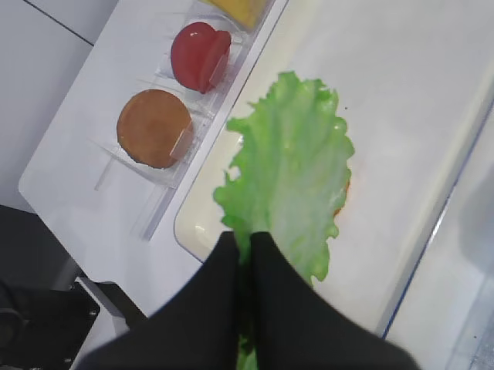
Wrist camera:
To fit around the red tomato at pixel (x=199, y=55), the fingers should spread 3 in.
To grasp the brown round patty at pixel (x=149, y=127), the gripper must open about 4 in.
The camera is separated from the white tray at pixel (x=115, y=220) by 21 in.
